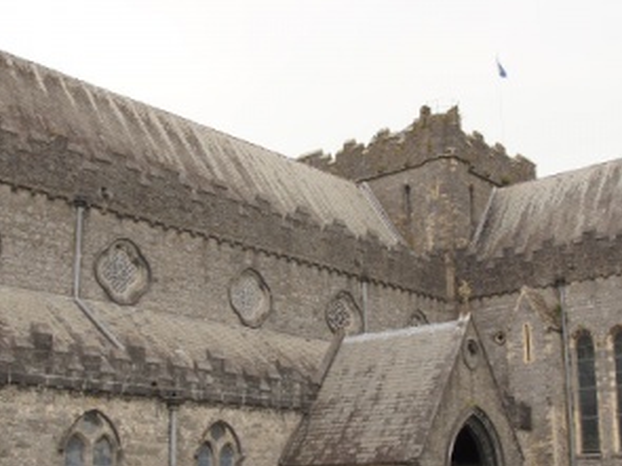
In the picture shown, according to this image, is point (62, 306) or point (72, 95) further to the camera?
point (72, 95)

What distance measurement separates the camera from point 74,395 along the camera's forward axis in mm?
21942

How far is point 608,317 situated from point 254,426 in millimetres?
13844

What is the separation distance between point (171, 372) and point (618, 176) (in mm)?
20591

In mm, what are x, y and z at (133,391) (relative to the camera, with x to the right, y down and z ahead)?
(-3975, 3548, 23001)

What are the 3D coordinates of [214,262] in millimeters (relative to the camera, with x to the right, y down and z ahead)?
(-2784, 853, 29672)

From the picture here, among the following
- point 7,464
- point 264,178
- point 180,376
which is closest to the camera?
point 7,464

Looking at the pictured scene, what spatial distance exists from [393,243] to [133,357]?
49.7ft

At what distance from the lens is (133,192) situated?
27818 mm

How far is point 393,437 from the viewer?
24.5 metres

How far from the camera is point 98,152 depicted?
2780 cm

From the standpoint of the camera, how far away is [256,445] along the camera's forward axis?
25614 millimetres

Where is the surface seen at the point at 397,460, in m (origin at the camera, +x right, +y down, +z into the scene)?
(2.01, 5.29, 23.73)

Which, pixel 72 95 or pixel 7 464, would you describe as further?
pixel 72 95

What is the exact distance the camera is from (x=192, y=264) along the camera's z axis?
29090mm

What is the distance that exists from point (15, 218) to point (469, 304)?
17480mm

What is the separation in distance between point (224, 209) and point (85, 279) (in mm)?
5361

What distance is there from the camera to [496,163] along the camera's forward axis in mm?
42227

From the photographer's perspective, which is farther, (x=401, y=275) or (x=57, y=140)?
(x=401, y=275)

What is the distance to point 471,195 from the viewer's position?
40.1 meters

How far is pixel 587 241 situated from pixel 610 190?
338 cm

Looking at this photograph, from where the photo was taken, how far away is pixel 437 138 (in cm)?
3946

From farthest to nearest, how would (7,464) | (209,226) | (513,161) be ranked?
(513,161) > (209,226) > (7,464)
